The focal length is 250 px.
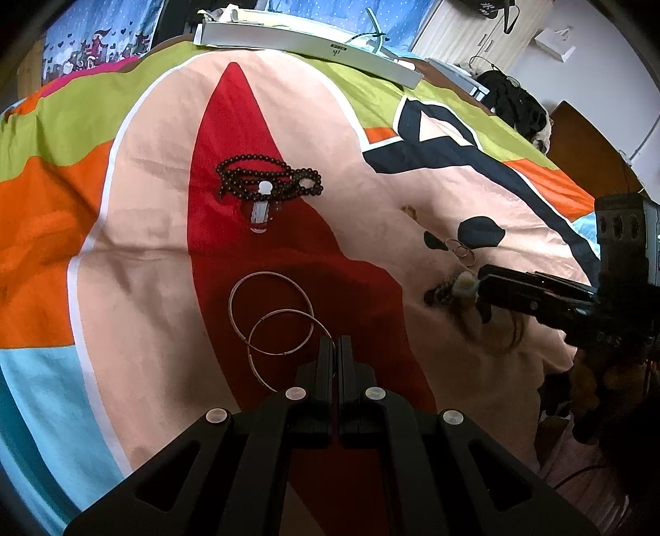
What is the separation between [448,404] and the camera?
0.470ft

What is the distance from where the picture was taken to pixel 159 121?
0.525 ft

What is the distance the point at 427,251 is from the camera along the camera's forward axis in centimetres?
20.6

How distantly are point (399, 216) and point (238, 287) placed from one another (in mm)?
172

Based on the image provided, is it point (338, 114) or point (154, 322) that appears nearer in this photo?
point (154, 322)

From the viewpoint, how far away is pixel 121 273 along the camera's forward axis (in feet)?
0.345

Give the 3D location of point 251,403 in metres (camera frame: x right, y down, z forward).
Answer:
(-0.035, 0.056, 0.098)

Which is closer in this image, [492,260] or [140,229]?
[140,229]

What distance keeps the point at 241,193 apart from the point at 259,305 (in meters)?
0.110

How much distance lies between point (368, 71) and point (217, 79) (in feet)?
0.741

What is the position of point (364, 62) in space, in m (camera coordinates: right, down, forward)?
(0.048, -0.314, 0.267)

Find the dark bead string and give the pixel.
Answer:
(268, 182)

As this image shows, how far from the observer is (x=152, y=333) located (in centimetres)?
9.7

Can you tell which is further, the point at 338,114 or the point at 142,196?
the point at 338,114

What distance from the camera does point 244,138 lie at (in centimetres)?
21.0

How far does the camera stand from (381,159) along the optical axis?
278 millimetres

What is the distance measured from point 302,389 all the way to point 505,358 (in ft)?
0.661

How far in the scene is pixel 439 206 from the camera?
0.294 m
